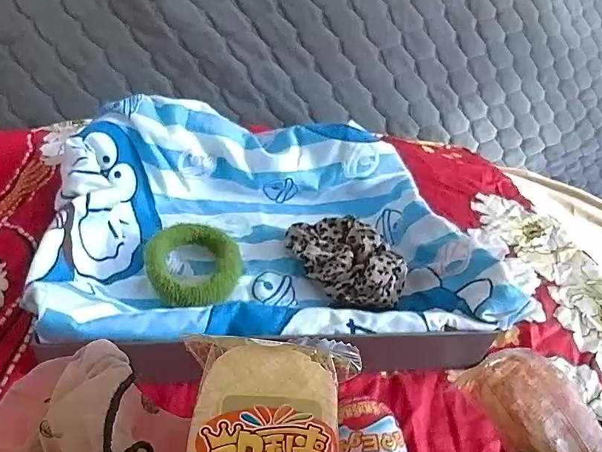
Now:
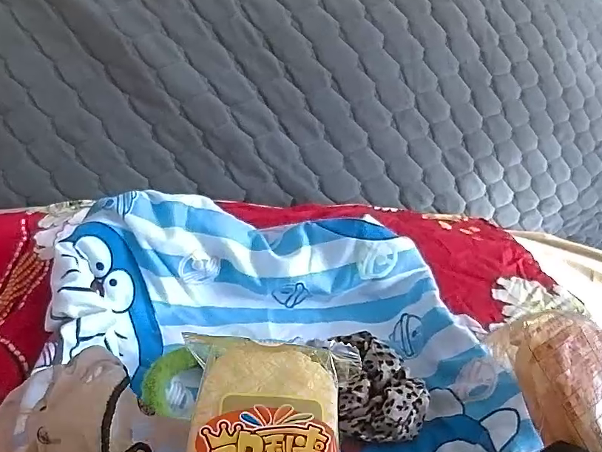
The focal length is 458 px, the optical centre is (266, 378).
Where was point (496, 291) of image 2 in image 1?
[475, 204]
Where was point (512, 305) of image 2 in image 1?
[489, 216]
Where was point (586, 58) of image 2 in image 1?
[572, 11]
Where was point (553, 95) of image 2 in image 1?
[537, 42]
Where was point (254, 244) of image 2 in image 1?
[248, 143]
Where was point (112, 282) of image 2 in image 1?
[116, 174]
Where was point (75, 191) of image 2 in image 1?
[77, 113]
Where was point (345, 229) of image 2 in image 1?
[331, 132]
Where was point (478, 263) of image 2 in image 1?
[459, 181]
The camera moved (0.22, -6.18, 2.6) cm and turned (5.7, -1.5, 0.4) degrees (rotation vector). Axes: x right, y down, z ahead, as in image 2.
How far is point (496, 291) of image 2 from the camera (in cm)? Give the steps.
In image 1: (475, 204)
Lens distortion: too large to triangulate
Depth ≈ 44.5 cm
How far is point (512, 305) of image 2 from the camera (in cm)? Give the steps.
In image 1: (489, 216)
Lens distortion: too large to triangulate
Depth ≈ 43.0 cm
